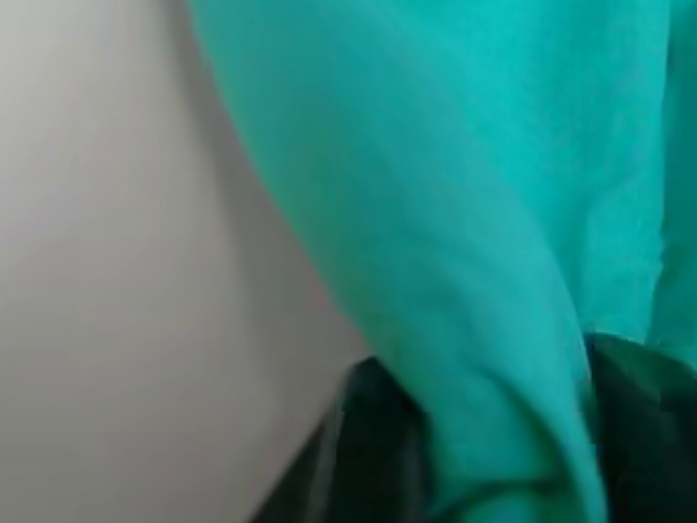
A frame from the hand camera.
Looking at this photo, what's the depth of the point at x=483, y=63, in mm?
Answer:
Around 94 mm.
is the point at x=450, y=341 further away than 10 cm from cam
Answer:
No.
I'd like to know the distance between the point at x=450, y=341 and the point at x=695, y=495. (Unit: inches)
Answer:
Around 1.0 in.
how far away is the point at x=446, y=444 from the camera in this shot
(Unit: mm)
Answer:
The camera is 69 mm from the point at x=446, y=444.
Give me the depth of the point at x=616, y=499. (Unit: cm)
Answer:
6.2 cm.
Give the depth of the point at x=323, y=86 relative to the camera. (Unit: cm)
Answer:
8.2 cm.
